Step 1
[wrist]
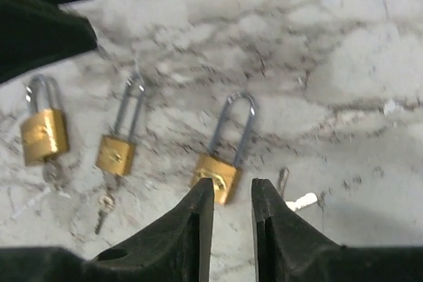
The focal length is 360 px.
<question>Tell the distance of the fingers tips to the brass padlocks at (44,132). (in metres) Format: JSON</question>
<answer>{"estimate_m": 0.229}</answer>
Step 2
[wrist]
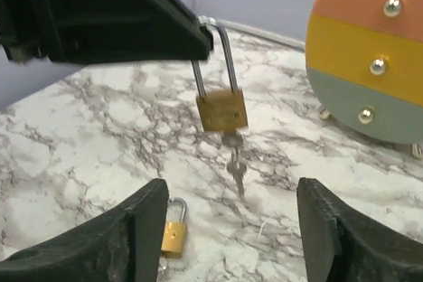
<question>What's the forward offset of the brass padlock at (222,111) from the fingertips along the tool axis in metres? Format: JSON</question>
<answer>{"estimate_m": 0.077}</answer>
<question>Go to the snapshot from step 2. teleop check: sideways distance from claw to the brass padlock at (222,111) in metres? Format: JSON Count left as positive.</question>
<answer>{"left_m": 0.009}</answer>
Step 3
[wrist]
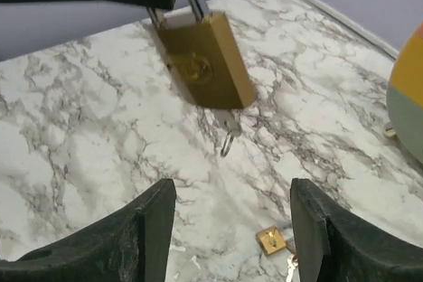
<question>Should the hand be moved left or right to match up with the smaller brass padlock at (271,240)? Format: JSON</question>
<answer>{"estimate": "right"}</answer>
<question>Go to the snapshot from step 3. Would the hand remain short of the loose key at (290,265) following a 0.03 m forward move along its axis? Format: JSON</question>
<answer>{"estimate": true}</answer>
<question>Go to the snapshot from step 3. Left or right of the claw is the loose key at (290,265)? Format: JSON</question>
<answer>{"estimate": "right"}</answer>
